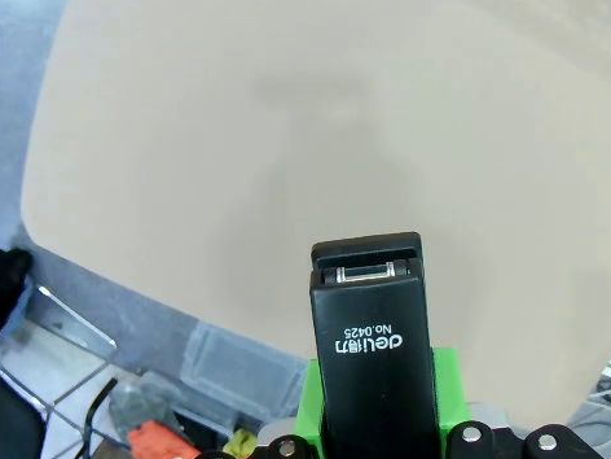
**camera to the spot at pixel (27, 125) distance pls**
about 1.36 m

**camera to the spot at pixel (581, 366) distance pls**
about 0.39 m

**camera to the spot at pixel (1, 422) distance pls**
about 1.23 m

